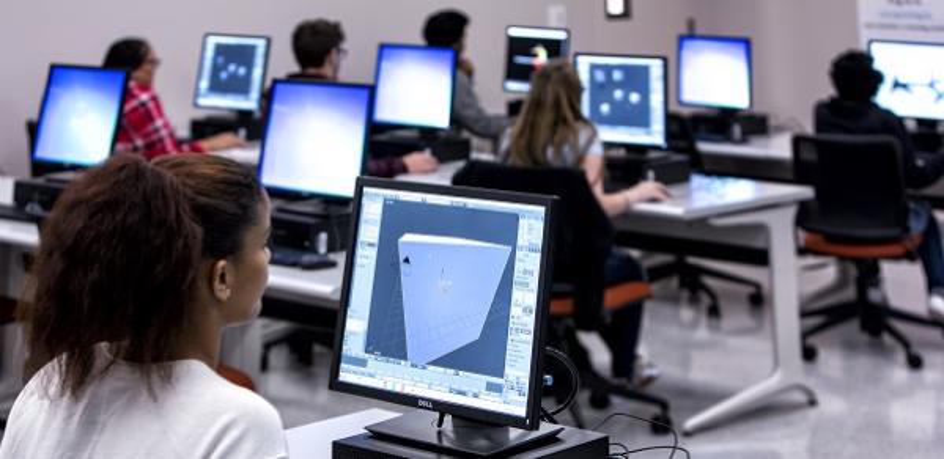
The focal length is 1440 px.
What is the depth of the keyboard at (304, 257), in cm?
400.4
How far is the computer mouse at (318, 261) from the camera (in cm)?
395.7
